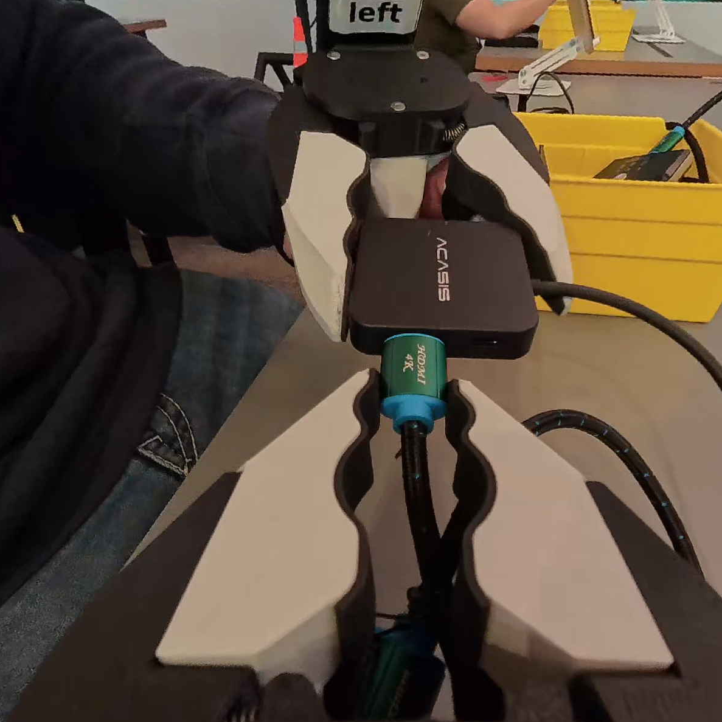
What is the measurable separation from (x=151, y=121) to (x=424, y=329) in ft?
0.923

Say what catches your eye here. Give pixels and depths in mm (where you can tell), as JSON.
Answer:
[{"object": "yellow bin", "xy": [653, 235], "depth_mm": 327}, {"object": "switch", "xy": [438, 286], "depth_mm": 167}, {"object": "hdmi cable", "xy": [416, 475]}, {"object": "plug", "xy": [410, 371], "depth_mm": 139}]

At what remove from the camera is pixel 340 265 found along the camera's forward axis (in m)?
0.172

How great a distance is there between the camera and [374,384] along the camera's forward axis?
4.99 inches

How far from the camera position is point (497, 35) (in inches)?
67.00

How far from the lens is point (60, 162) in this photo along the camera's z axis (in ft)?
1.247

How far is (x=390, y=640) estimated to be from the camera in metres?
0.102

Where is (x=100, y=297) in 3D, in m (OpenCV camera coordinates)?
(-0.168, -0.037, 0.356)

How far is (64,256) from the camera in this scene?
380 millimetres

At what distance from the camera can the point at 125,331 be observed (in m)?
0.334

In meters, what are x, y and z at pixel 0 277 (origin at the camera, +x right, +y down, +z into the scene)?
(-0.180, -0.038, 0.282)

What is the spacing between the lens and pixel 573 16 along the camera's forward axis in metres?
1.256
